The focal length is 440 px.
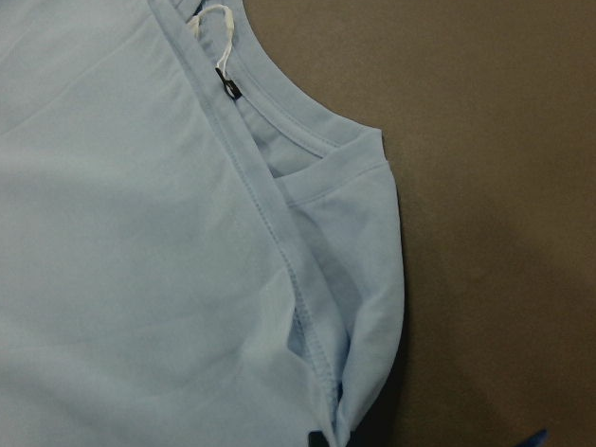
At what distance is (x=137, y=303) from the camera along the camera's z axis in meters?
0.218

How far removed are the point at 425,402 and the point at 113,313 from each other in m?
0.153

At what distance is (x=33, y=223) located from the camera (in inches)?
10.39

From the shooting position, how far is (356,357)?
0.558 ft

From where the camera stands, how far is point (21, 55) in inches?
13.40

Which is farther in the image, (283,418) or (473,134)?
(473,134)

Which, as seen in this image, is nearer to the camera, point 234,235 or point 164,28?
point 234,235

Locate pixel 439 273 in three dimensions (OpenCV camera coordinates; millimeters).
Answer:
(57, 20, 178)

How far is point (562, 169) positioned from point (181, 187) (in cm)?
17.9

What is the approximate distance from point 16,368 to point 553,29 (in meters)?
0.312

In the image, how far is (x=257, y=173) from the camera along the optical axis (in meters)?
0.223

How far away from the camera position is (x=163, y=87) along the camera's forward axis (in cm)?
27.0

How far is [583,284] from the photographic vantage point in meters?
0.160

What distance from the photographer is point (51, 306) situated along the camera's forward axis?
0.772 ft

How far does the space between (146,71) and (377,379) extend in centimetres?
23.3

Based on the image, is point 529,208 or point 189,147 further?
point 189,147

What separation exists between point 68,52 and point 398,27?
23.9 centimetres

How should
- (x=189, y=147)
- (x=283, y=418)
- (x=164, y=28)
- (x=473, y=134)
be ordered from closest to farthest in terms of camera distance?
(x=283, y=418)
(x=473, y=134)
(x=189, y=147)
(x=164, y=28)

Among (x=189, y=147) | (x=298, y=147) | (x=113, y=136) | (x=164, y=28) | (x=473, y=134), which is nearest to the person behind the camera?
(x=473, y=134)

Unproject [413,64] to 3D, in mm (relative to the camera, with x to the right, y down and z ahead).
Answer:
(58, -80, 219)

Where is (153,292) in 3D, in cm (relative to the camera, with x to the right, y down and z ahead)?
(-7.1, 3.4, 21.7)

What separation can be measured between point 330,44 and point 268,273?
0.134m

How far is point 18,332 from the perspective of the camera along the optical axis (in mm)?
235
